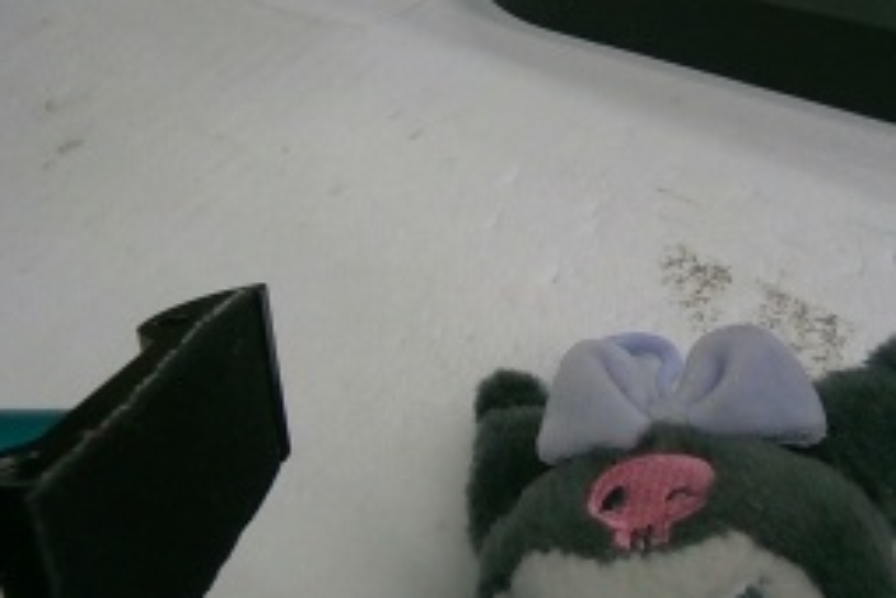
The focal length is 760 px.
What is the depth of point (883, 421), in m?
0.13
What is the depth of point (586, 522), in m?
0.11
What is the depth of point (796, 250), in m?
0.20
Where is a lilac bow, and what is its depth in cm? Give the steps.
Position in the image: (736, 393)
Edge pixels: (550, 401), (809, 383)
Apparent span = sqrt((809 - 550)^2 + (401 - 383)^2) = 260 px
Physical span ≈ 4.3 cm
Depth = focal length * physical span / apparent span = 760 * 4.3 / 260 = 12.6 cm
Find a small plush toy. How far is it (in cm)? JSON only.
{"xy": [701, 491], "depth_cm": 10.6}
